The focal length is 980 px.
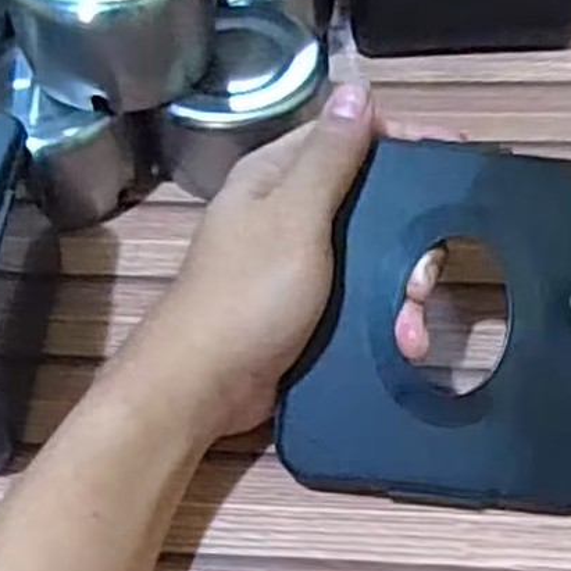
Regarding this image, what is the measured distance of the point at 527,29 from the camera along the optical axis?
0.495m

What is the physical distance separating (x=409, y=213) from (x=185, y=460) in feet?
0.391

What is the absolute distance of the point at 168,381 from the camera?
0.323 metres

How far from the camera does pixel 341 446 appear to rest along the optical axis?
0.343 meters

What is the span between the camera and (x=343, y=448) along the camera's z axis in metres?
0.343

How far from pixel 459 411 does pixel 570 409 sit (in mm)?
39

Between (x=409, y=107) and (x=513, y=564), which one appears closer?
(x=513, y=564)

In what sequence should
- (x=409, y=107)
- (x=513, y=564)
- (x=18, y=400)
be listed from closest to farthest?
(x=513, y=564) → (x=18, y=400) → (x=409, y=107)

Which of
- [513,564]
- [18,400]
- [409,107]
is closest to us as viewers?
[513,564]

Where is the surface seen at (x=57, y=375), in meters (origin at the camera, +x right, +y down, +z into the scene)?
(-0.093, 0.037, 0.395)

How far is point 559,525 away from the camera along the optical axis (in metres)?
0.346

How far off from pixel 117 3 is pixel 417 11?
16.4cm

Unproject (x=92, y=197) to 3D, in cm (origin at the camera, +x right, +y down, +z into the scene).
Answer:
(-8.7, -3.9, 44.3)

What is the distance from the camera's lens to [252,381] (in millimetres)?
337

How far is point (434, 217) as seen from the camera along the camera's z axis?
0.358 metres

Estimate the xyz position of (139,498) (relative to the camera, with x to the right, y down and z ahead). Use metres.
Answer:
(-0.047, 0.068, 0.309)

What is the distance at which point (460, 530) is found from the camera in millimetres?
347

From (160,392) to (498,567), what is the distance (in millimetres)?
132

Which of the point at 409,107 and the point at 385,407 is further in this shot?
the point at 409,107

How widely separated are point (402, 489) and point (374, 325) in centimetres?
5.9

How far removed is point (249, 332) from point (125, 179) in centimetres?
15.1

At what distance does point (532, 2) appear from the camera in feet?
1.592

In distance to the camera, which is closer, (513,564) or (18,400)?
(513,564)
